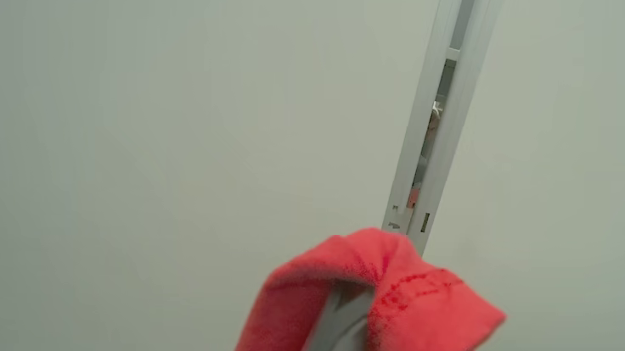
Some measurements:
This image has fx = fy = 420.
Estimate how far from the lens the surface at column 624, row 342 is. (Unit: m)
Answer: 0.729
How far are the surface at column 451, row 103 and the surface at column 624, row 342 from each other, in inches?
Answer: 23.9
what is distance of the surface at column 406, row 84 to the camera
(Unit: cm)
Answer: 63.2
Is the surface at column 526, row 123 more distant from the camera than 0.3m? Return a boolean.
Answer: True
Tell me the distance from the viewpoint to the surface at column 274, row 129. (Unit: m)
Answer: 0.643
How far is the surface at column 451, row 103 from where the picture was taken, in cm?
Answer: 64.3
